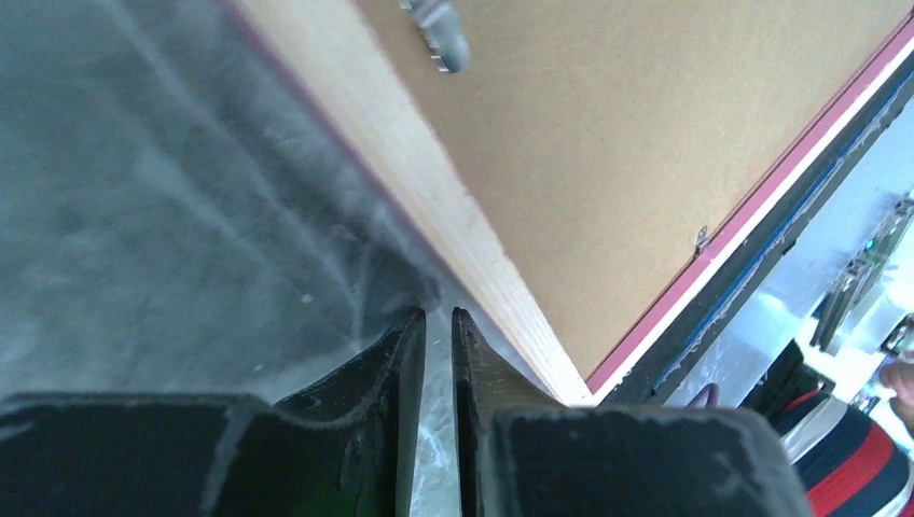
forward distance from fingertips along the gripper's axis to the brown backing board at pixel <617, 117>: 5 centimeters
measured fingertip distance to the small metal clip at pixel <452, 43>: 8 centimeters
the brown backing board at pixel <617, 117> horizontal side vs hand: Right
